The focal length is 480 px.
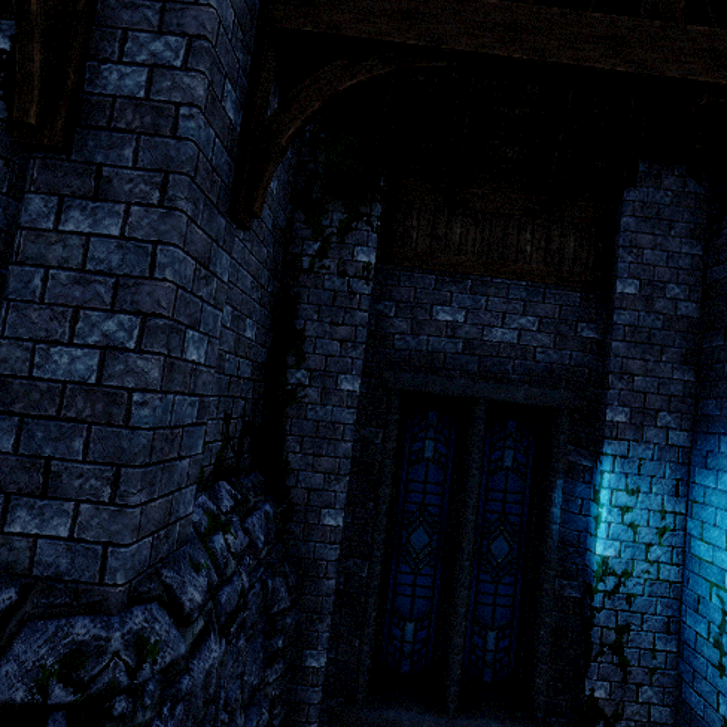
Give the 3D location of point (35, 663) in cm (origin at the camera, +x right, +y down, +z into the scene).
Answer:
(-142, 131, 219)

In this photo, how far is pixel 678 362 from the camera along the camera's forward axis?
17.0ft

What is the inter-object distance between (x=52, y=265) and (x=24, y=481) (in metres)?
1.06

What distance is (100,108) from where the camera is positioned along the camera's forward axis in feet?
8.51

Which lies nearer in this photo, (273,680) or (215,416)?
(215,416)

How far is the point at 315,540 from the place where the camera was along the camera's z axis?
5256 mm

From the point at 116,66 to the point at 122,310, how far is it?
1.29 m

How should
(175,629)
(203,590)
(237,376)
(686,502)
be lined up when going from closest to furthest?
(175,629) < (203,590) < (237,376) < (686,502)

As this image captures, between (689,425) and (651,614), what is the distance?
83.8 inches

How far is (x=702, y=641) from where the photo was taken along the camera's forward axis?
4.70 metres

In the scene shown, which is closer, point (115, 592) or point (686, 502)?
point (115, 592)

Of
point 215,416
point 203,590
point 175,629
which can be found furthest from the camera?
point 215,416

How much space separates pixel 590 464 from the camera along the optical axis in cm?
542

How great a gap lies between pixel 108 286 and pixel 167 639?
5.98ft

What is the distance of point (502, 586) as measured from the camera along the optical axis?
569 cm

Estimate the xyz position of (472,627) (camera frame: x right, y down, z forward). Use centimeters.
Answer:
(135, 322, 567)

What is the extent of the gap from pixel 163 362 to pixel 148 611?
1.25 m

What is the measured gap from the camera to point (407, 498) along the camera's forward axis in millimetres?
5861

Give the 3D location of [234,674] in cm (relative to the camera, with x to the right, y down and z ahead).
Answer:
(-96, 236, 368)

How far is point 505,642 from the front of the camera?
5628 millimetres

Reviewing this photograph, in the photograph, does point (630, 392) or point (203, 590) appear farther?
point (630, 392)

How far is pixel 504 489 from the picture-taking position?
580 centimetres

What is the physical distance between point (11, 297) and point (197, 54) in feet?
5.12
